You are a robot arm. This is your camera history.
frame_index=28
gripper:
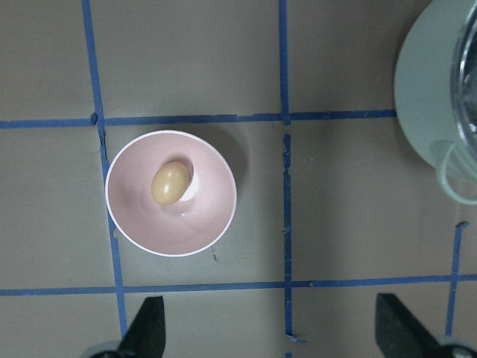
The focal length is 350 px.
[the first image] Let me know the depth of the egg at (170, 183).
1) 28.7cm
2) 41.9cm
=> 2
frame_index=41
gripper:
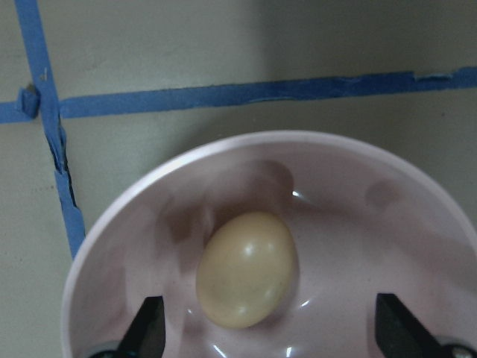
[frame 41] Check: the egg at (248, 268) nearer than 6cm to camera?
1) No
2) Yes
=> 1
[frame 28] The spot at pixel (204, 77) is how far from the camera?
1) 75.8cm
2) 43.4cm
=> 2
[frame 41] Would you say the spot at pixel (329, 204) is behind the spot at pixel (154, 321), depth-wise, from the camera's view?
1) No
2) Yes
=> 2
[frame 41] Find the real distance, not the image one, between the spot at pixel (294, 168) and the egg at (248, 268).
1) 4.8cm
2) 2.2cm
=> 1
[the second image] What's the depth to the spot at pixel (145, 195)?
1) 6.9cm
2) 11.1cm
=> 2
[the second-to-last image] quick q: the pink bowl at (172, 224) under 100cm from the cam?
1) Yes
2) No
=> 1
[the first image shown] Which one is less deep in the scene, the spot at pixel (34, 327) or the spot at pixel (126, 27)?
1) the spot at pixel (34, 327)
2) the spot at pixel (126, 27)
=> 2
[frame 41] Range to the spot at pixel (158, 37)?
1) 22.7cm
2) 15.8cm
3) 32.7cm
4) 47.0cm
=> 2
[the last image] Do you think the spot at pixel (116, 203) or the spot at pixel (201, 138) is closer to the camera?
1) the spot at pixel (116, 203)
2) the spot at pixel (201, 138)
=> 1
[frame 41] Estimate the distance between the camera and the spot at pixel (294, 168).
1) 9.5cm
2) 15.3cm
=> 2
